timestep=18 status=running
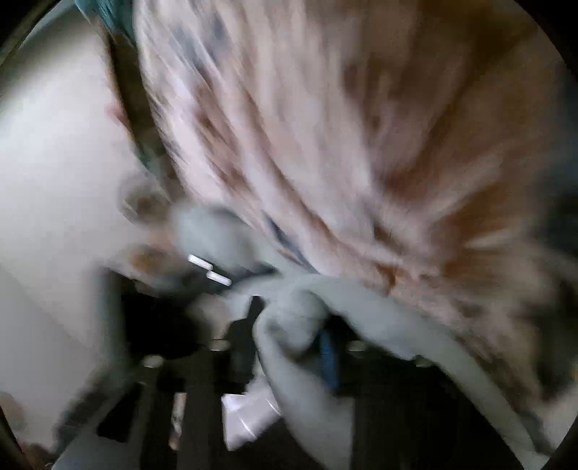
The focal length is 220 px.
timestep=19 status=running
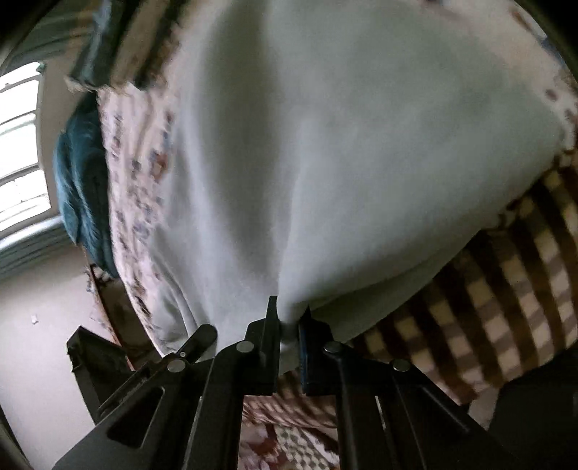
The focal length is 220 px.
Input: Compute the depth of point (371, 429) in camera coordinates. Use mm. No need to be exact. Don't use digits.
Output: Forty-two millimetres
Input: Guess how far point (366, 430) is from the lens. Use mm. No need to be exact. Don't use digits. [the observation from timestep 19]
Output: Forty-three millimetres
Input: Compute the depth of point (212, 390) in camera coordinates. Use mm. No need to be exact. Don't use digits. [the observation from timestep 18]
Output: Sixty millimetres
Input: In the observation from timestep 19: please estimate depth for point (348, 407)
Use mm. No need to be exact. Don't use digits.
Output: Fifty-two millimetres
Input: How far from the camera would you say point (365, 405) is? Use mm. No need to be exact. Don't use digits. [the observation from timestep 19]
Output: Fifty-two millimetres
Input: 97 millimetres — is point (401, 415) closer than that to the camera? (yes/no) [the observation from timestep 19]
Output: Yes
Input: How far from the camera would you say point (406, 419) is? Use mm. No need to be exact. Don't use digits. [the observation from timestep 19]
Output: Forty-five millimetres
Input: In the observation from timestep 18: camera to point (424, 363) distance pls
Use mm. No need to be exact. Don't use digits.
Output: Sixty-six millimetres
